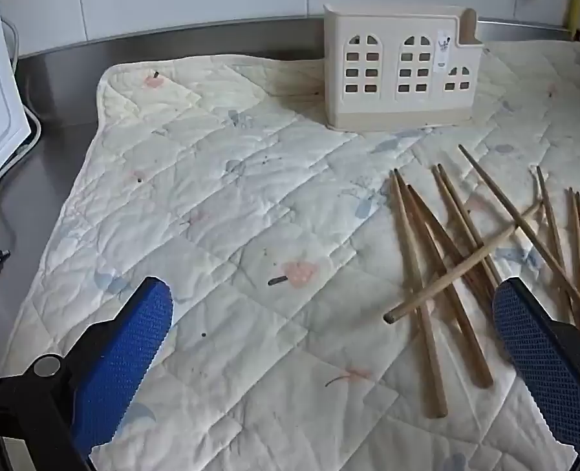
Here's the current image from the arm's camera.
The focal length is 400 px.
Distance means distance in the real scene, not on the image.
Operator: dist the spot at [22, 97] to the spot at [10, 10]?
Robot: 0.144 m
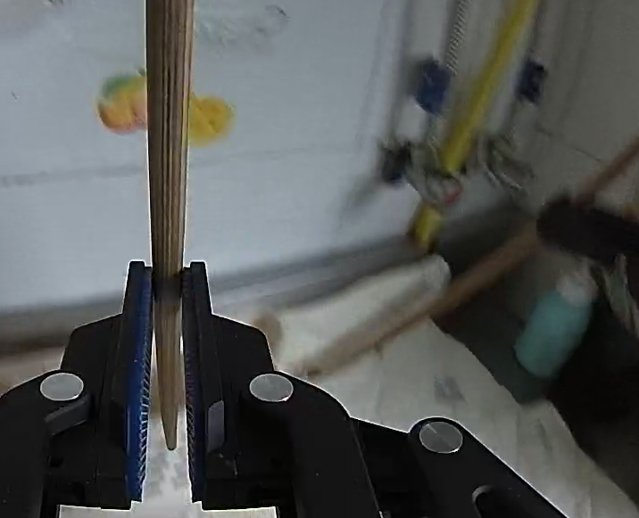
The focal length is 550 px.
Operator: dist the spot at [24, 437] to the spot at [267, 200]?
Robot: 0.384 m
